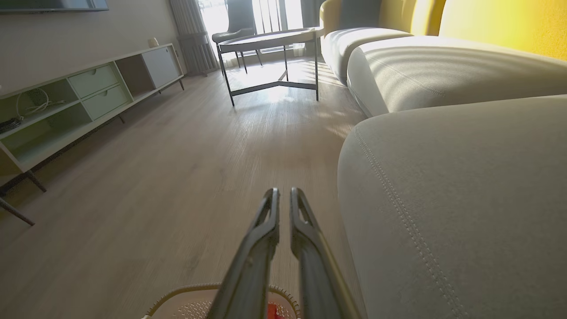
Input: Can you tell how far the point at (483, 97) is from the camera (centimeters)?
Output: I'd estimate 58.3 cm.
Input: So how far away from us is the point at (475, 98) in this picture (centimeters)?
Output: Roughly 58.8 cm from the viewpoint.
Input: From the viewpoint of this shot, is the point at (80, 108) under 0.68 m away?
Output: no
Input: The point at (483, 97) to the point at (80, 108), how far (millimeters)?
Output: Close to 1856 mm.
